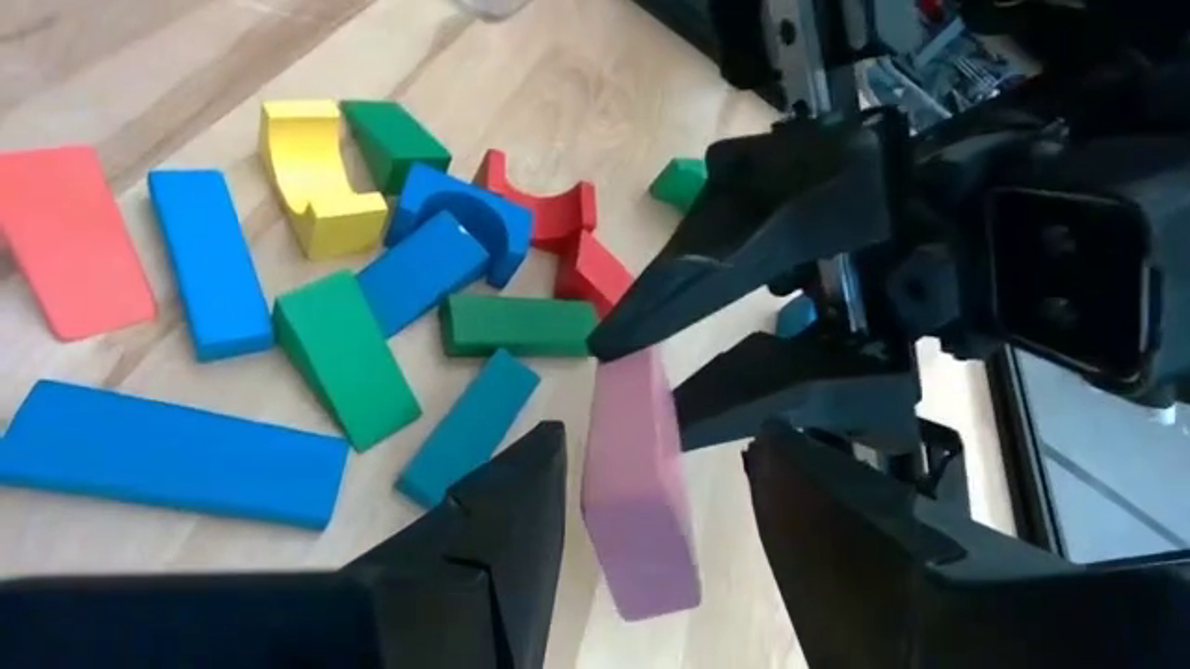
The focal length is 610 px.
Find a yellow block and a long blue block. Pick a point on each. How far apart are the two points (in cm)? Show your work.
Yellow block: pixel (337, 214), depth ~ 23.5 cm
Long blue block: pixel (108, 445), depth ~ 17.7 cm
Gap in the image plane ~ 9.1 cm
Depth gap = 23.5 - 17.7 = 5.8 cm
Straight-line distance = sqrt(gap in the image plane**2 + depth gap**2) = sqrt(9.1**2 + 5.8**2) = 10.8 cm
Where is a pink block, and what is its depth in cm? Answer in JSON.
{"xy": [634, 485], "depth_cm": 10.3}
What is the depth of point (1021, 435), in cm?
45.0
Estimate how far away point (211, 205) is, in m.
0.225
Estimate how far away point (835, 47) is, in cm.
15.7
